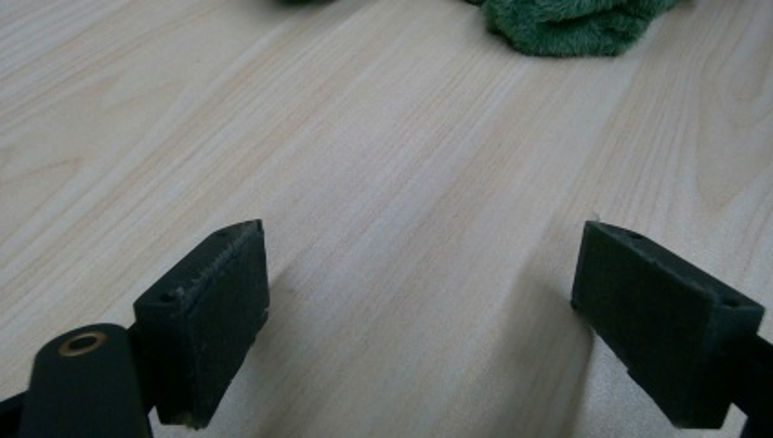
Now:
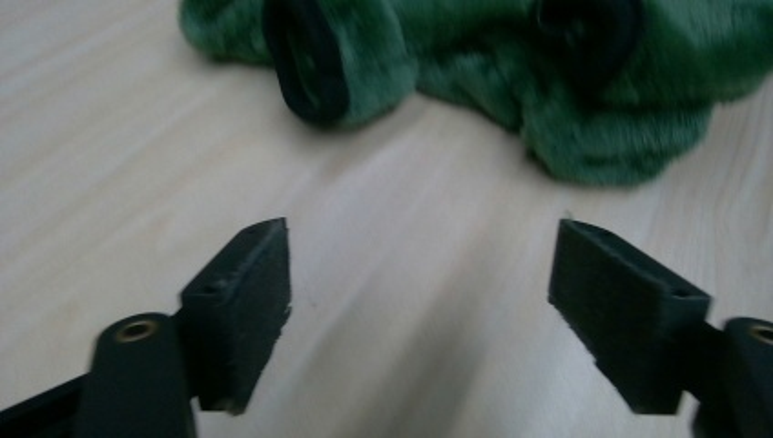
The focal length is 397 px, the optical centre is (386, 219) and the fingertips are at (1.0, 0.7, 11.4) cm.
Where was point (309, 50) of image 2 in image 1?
out of view
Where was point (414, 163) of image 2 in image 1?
[377, 31]
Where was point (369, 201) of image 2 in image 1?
[326, 63]
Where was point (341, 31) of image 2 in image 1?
out of view
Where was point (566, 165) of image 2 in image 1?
[529, 33]
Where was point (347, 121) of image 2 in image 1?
out of view
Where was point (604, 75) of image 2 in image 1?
out of view
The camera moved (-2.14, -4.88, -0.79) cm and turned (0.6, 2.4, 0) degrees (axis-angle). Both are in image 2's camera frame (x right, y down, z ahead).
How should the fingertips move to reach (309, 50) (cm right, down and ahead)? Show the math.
Same point in image 1: out of view, so can't triangulate
Depth by eye ≈ 14.2 cm
Right of the camera = (x - centre x) * depth / focal length = (309 - 386) * 14.2 / 397 = -2.8 cm
Down from the camera = (y - centre y) * depth / focal length = (50 - 219) * 14.2 / 397 = -6.0 cm
From the fingertips = (right, down, depth) - fingertips = (-2.8, -6.0, 14.2) - (1.0, 0.7, 11.4) = (-3.8, -6.7, 2.8) cm
Between the fingers? no
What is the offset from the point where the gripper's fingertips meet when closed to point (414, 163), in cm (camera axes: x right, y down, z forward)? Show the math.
Same point in image 1: (377, 31)
Lens distortion: small
With the camera's turn undone = (377, 31) rotated by (-0.6, -2.4, 0) degrees = (360, 36)
Parallax in y = 36 - 163 = -127 px
Pixels from centre = 36 - 219 = -183 px
Depth = (focal length * move down - pixels from centre * move ahead) / parallax = (397 * (-4.88) - (-183) * (-0.79)) / (-127) = (-1937.36 - 144.57) / (-127) = -2081.93 / (-127) = 16.4 cm
Right of the camera = (x - centre x) * depth / focal length = (414 - 386) * 16.4 / 397 = 1.2 cm
Down from the camera = (y - centre y) * depth / focal length = (163 - 219) * 16.4 / 397 = -2.3 cm
From the fingertips = (right, down, depth) - fingertips = (1.2, -2.3, 16.4) - (1.0, 0.7, 11.4) = (0.2, -3.0, 5.0) cm
Between the fingers? no
